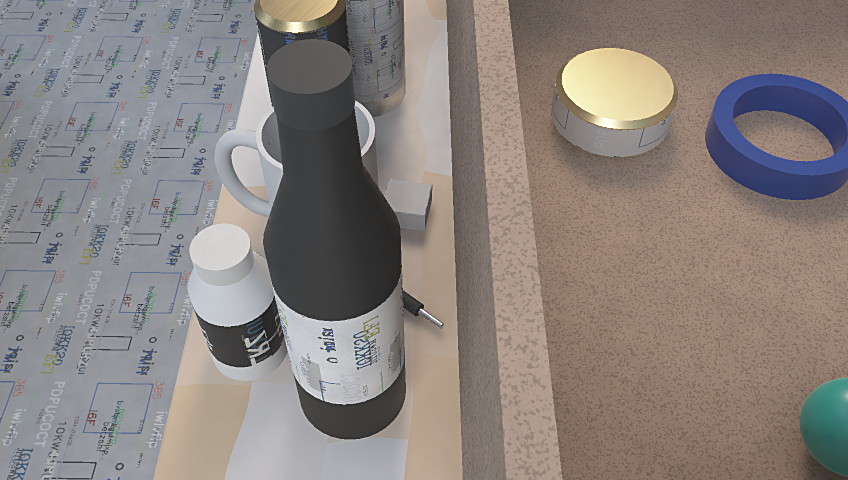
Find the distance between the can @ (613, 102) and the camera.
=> approximately 57.0 cm
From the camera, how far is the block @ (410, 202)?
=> approximately 54.2 cm
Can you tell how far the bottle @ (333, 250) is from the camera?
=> approximately 33.8 cm
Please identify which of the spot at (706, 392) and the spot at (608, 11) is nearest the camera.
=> the spot at (706, 392)
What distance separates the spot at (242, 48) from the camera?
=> approximately 212.8 cm
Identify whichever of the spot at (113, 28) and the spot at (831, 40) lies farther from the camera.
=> the spot at (113, 28)
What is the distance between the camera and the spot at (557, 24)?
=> approximately 68.2 cm
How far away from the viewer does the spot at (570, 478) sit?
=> approximately 43.7 cm
